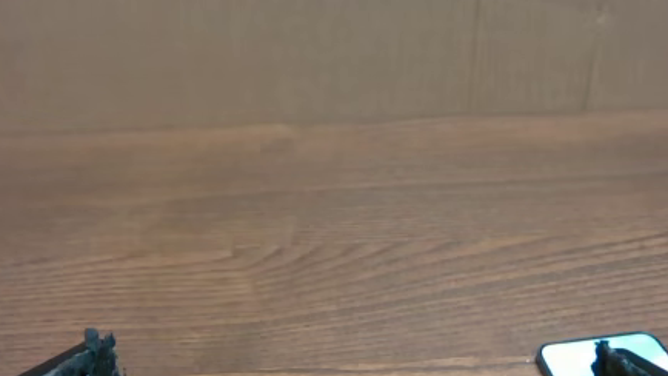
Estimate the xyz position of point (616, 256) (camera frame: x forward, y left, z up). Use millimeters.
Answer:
(371, -217, -53)

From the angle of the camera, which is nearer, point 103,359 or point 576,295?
point 103,359

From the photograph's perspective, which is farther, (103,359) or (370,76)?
(370,76)

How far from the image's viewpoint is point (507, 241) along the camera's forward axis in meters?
0.397

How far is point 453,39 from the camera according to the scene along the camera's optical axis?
22.77 inches

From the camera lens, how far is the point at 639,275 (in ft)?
1.157

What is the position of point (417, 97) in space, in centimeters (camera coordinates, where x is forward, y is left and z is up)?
(61.2, -10.4, 11.1)

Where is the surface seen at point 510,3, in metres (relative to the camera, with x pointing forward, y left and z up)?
(0.558, -0.201, 0.209)

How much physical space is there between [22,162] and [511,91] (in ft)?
1.886

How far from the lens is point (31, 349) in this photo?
0.331m

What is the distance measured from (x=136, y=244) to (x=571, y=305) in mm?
341

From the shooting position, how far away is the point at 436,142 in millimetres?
557

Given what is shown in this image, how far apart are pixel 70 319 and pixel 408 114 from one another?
1.400 ft

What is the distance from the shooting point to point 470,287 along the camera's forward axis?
35.4 centimetres

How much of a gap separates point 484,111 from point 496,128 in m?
0.047

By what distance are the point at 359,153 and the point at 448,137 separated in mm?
107

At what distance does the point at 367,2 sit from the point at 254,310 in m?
0.373

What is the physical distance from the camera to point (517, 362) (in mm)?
295

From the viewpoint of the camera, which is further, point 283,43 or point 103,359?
point 283,43

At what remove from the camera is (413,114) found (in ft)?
2.041

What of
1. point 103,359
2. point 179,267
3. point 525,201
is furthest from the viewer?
point 525,201

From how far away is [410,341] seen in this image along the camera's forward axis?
12.41 inches

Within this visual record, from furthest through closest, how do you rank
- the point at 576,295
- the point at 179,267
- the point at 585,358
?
the point at 179,267
the point at 576,295
the point at 585,358
